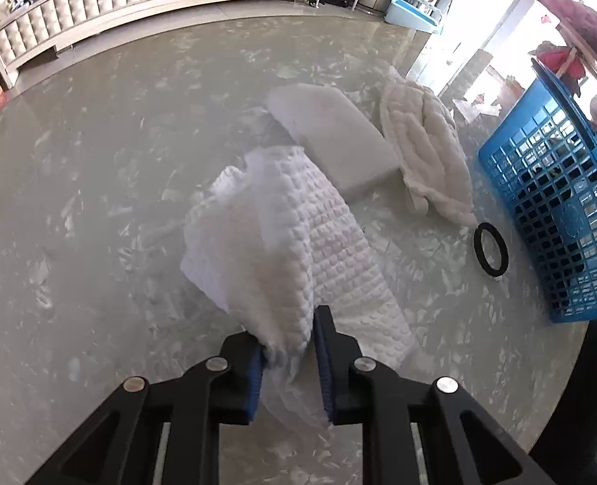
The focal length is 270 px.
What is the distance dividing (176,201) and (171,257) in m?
0.035

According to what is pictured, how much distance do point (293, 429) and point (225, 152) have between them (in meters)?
0.174

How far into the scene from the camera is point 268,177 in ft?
0.362

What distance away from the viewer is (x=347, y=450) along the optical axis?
12.1cm

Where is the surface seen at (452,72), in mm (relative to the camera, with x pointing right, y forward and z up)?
(251, 324, 272)

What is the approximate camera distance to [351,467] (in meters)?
0.117

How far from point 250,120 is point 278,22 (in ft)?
0.645

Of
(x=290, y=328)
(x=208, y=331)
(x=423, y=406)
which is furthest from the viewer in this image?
(x=208, y=331)

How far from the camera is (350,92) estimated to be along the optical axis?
226 mm

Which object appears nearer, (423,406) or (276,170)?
(423,406)

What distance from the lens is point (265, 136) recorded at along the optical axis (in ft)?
0.598

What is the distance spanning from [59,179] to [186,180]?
10.2 centimetres

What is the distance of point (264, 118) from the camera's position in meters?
0.189

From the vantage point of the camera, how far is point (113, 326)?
117 mm

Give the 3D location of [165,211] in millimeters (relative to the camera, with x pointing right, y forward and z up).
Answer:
(-78, 147, 18)

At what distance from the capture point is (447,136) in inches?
7.59

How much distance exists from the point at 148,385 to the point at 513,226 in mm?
320

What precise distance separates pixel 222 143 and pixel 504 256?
0.257 metres

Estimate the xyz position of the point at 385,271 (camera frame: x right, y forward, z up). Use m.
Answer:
(0.055, 0.166, -0.018)

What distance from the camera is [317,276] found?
12.1cm

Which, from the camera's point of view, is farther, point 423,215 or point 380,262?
point 423,215

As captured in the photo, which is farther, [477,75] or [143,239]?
[477,75]

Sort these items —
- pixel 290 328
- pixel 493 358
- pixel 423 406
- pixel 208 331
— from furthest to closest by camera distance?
1. pixel 493 358
2. pixel 208 331
3. pixel 290 328
4. pixel 423 406
